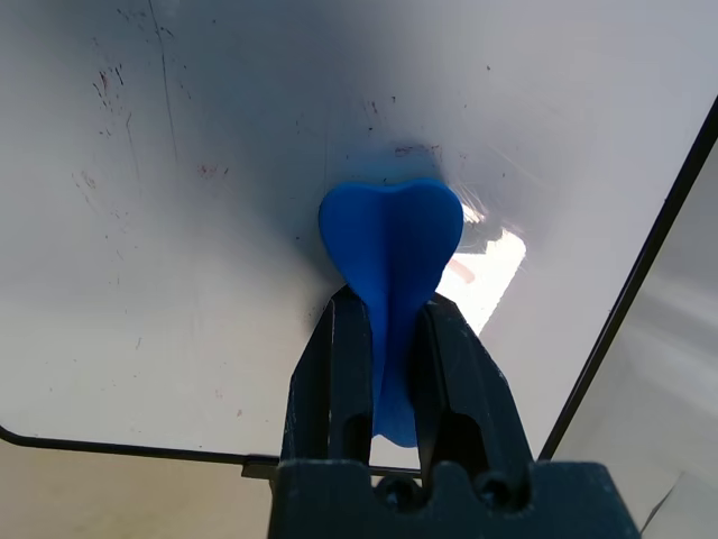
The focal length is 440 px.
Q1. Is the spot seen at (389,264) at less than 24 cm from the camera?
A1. Yes.

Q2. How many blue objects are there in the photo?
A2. One.

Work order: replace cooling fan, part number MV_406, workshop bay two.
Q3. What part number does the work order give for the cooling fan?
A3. MV_406

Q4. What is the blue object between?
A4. The two dark gripper jaws.

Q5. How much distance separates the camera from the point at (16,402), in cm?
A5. About 15.4 cm.

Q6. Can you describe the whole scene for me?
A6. A dark gripper holds a smooth blue object with a rounded, two-lobed end over a white, shiny board with a black edge. The board has scattered dark and reddish marks, and a bright patch of light reflects off it beside the blue object.

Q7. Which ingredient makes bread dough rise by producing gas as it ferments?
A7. Yeast.

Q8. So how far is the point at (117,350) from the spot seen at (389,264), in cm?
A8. It's about 10.2 cm.

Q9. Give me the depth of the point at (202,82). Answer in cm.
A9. About 10.9 cm from the camera.

